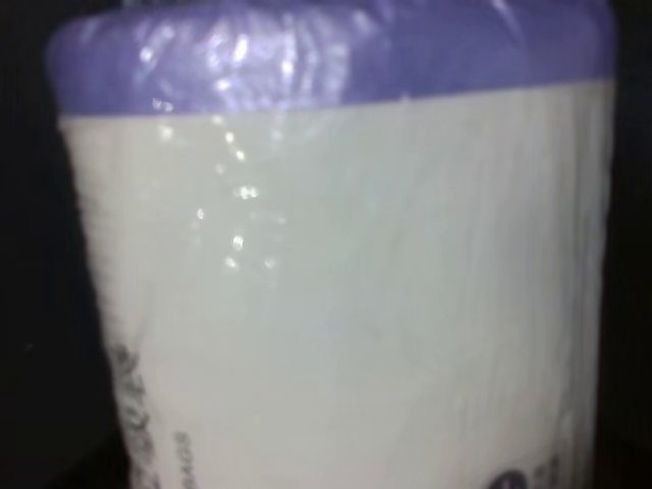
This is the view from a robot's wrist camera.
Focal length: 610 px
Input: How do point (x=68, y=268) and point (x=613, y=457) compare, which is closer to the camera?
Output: point (x=613, y=457)
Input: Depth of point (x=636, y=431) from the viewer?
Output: 17.1 cm
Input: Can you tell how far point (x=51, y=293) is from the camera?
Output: 15.8 cm
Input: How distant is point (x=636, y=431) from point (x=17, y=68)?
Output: 18.7 cm
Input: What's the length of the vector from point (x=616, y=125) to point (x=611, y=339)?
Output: 5.6 cm
